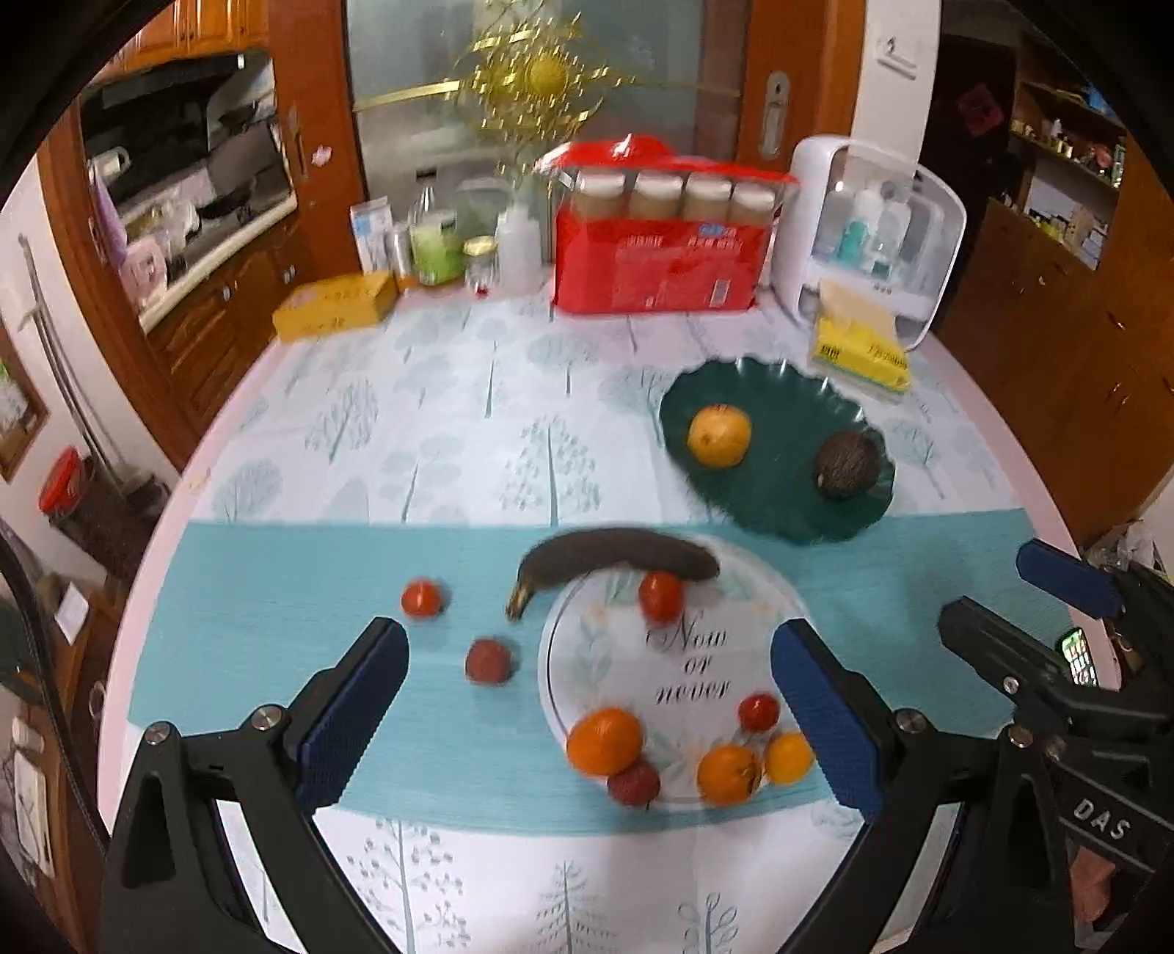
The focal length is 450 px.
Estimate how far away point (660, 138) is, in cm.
54.1
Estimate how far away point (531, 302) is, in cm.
58.6
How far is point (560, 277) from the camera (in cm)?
51.5
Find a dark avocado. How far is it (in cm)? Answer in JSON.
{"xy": [848, 464], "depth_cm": 33.6}
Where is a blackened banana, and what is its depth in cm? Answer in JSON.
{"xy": [614, 556], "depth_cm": 31.2}
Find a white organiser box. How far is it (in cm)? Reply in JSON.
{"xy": [874, 235], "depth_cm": 48.1}
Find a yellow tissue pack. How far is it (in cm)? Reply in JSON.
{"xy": [863, 346], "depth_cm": 45.3}
